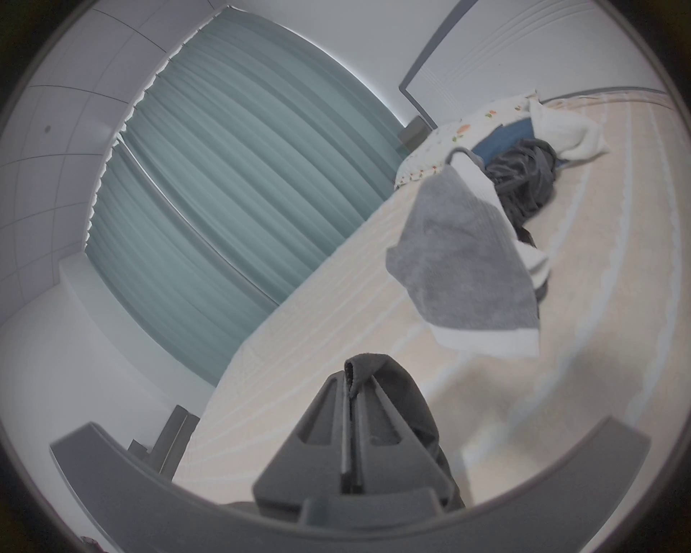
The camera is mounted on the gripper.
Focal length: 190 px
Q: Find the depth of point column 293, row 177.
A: 124.3 cm
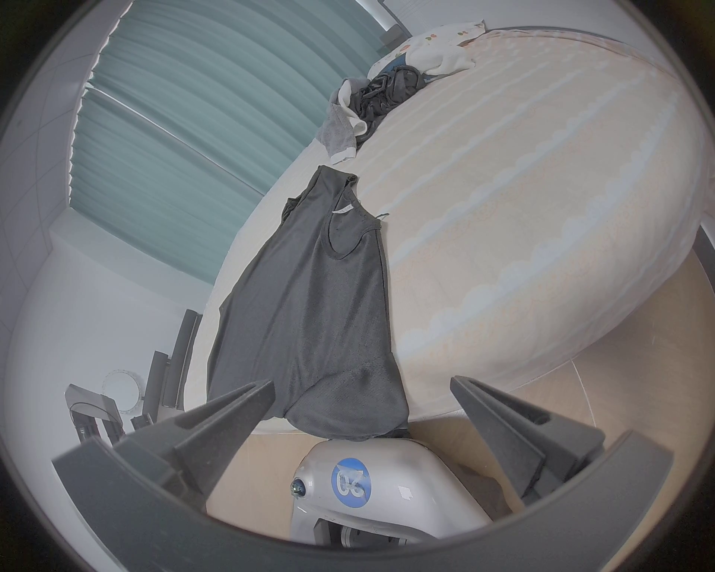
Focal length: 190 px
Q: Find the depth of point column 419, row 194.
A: 19.5 cm
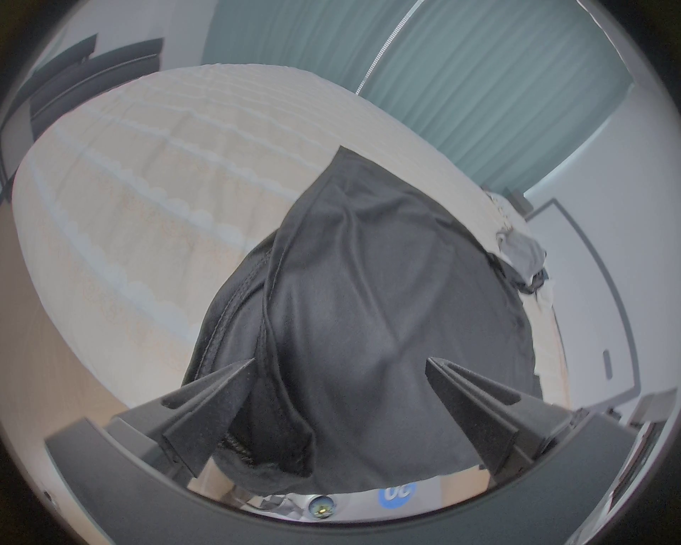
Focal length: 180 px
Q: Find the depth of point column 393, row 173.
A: 34.3 cm
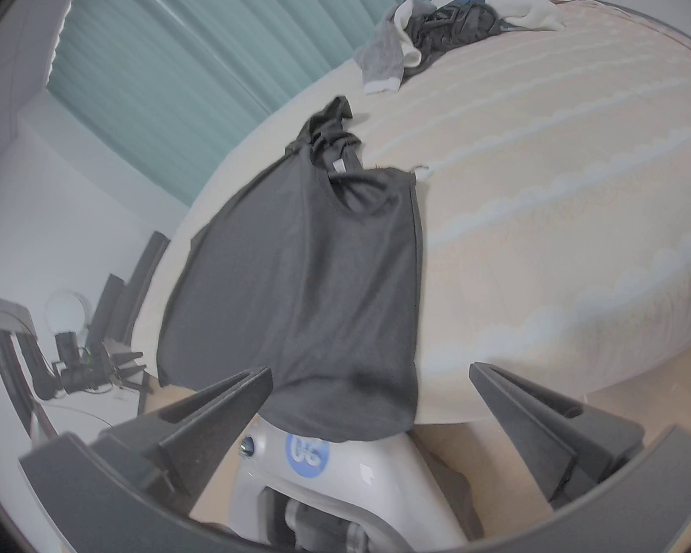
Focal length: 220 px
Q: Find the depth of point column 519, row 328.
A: 9.4 cm
